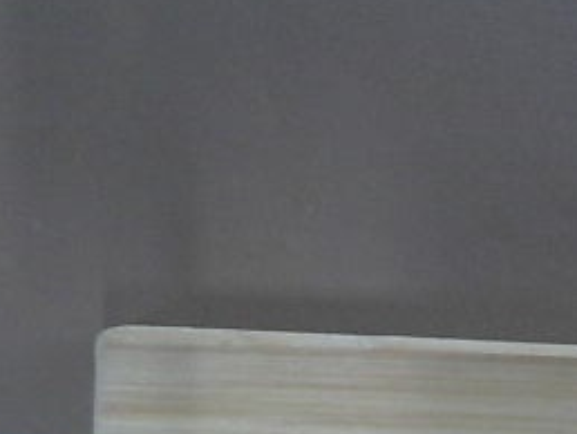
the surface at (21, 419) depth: 27.1 centimetres
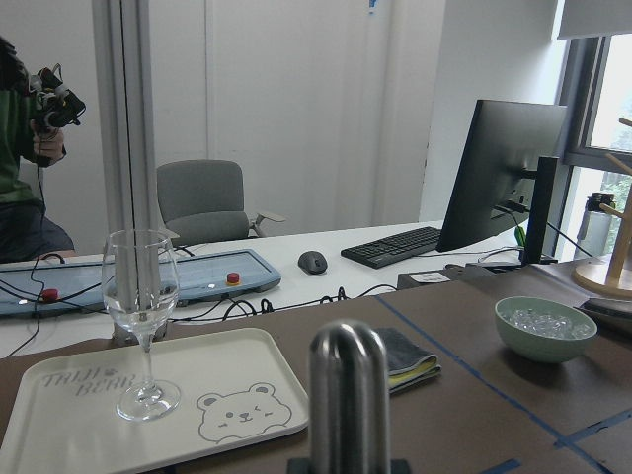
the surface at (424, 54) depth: 227.5 centimetres
